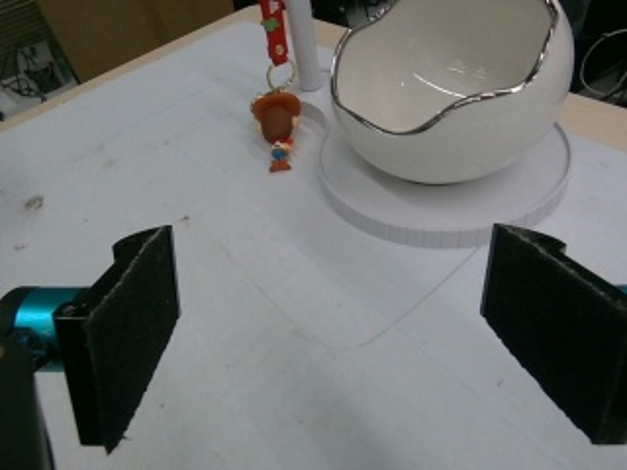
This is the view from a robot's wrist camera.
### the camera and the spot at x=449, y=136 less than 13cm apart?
nope

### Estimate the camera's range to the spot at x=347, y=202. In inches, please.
The spot at x=347, y=202 sits about 11.0in away.

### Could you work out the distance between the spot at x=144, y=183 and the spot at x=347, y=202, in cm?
They're about 18.2cm apart.

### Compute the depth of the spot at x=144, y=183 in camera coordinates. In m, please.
Maybe 0.351m.

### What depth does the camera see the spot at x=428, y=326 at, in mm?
It's 225mm away.

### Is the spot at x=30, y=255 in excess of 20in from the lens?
nope

